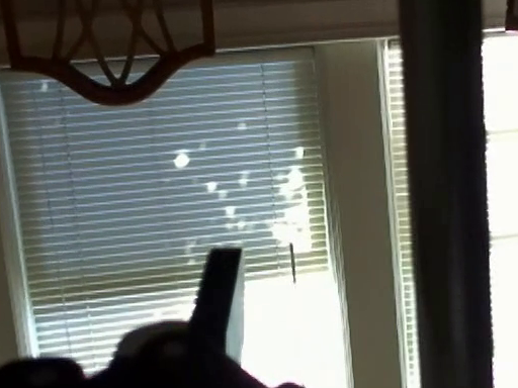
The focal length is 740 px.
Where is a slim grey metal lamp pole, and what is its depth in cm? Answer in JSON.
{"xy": [452, 209], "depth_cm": 14.6}
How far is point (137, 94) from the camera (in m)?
1.467
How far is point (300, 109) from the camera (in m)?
1.649
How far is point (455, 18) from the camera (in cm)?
13.9
